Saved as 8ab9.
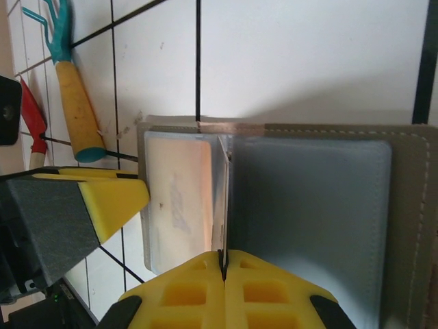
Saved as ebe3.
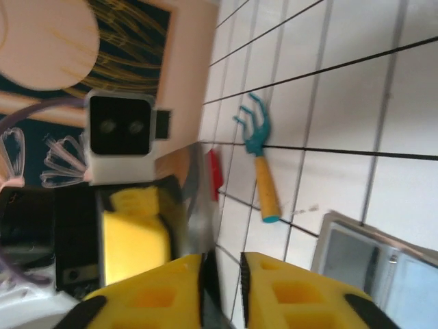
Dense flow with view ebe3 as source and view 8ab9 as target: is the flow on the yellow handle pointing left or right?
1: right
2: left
2
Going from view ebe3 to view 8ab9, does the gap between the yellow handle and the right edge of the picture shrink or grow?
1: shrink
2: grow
2
